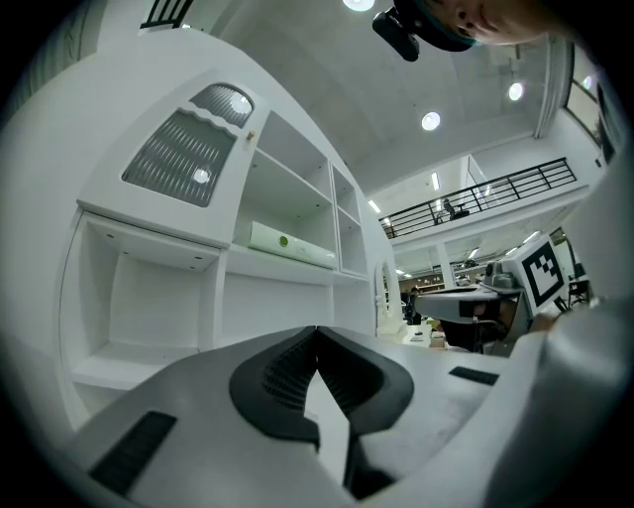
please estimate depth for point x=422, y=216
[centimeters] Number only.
469.5

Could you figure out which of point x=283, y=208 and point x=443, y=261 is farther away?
point x=443, y=261

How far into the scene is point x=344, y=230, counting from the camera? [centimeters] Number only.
89.2

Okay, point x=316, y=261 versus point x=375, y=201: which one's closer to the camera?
point x=316, y=261

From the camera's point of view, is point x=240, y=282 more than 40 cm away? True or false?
True

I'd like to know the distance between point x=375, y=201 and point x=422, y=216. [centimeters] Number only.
187.2

